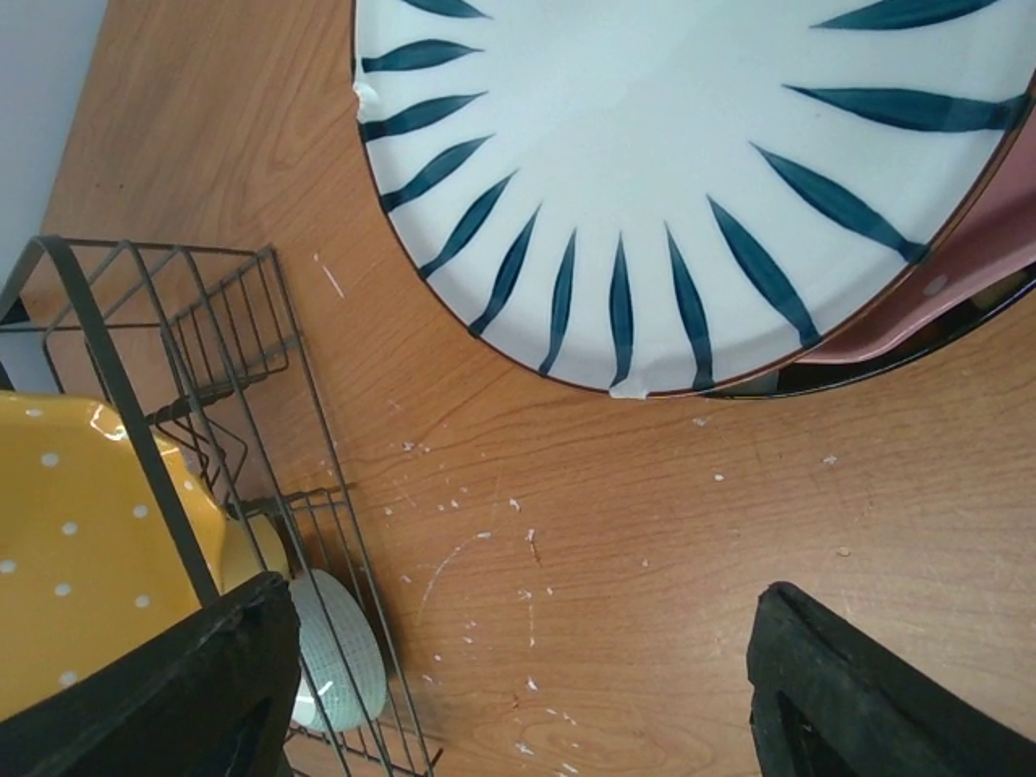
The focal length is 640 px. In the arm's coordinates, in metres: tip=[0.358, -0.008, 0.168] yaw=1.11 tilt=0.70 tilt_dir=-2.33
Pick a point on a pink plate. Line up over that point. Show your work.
Pink plate: pixel (955, 275)
Going straight down, the gripper lands at: (798, 394)
Offset right in the image ≈ 0.036 m
Offset up in the image ≈ 0.040 m
Image right, in the arm's axes = (cos(yaw), sin(yaw)) = (cos(1.11), sin(1.11)) = (0.445, 0.896)
Image up, in the arm's axes = (-sin(yaw), cos(yaw)) = (-0.896, 0.445)
Move = offset right × image right + offset up × image up = 0.036 × (0.445, 0.896) + 0.040 × (-0.896, 0.445) = (-0.020, 0.050) m
Target = tip + move = (0.358, -0.008) + (-0.020, 0.050) = (0.338, 0.042) m
Length of the move = √((-0.020)² + 0.050²) = 0.054 m
Lined up to begin with (within 0.02 m)? 0.054 ≥ 0.02, so no
